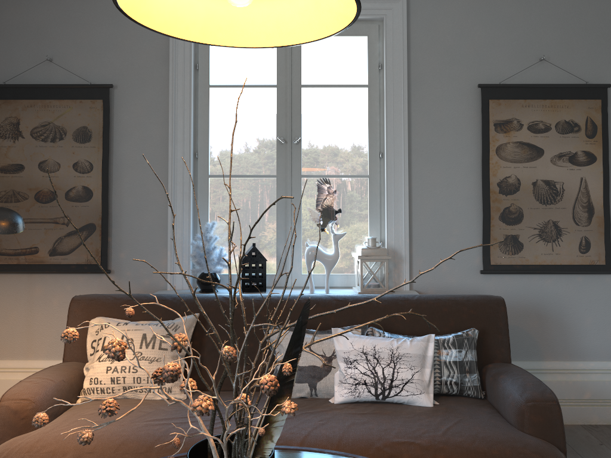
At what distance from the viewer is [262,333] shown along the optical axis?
257 centimetres

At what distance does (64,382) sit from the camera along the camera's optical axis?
230 cm

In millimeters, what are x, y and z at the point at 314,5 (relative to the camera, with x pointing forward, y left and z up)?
(1214, -20, 506)

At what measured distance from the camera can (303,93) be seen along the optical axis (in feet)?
10.5

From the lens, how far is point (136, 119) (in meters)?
3.20

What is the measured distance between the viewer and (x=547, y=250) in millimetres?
3120

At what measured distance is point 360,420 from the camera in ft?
6.81

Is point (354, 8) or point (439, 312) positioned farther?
point (439, 312)

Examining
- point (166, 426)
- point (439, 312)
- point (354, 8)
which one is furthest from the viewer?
point (439, 312)

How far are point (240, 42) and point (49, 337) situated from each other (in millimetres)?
2629

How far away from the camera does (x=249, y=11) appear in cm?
128

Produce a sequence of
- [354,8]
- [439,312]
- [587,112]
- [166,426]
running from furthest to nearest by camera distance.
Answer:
[587,112] > [439,312] > [166,426] > [354,8]

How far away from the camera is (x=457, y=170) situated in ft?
10.3

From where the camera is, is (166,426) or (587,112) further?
(587,112)

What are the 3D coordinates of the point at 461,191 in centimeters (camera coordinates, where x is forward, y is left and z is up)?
(315, -93, 20)

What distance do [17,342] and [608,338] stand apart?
11.7ft

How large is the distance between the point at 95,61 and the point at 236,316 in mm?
1819

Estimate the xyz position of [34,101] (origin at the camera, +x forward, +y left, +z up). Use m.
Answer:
(3.16, 1.62, 0.74)

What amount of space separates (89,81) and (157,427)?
6.90 feet

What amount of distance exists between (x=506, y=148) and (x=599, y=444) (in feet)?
5.59

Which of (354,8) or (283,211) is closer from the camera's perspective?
(354,8)

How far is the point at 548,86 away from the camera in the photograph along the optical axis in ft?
10.1

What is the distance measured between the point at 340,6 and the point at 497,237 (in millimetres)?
2313
